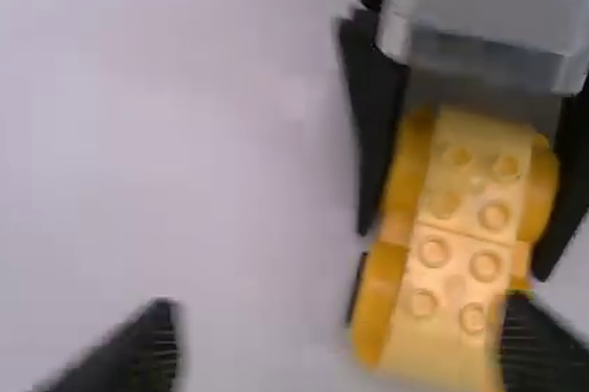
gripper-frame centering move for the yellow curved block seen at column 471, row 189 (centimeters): right 4.3 / down 2.5
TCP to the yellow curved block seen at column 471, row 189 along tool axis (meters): 0.081
